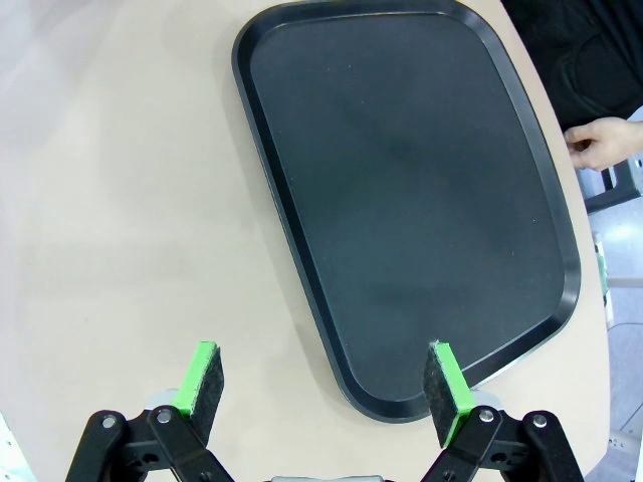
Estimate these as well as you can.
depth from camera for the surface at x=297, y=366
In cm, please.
24.9

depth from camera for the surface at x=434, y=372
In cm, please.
12.1

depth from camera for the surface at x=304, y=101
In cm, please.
25.8

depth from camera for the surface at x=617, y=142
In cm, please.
34.7

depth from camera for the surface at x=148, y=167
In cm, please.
23.3

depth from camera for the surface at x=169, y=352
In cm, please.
22.9

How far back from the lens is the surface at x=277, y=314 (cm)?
24.8

